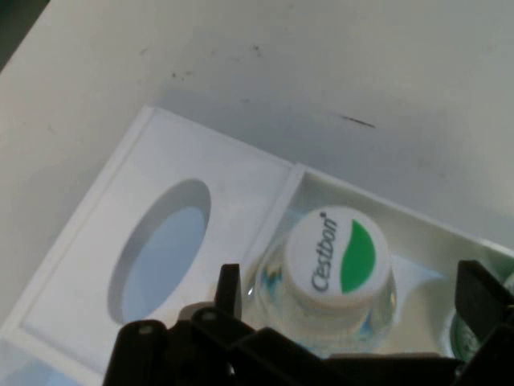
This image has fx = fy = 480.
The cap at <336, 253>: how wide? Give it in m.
0.032 m

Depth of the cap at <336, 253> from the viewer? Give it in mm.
149 mm

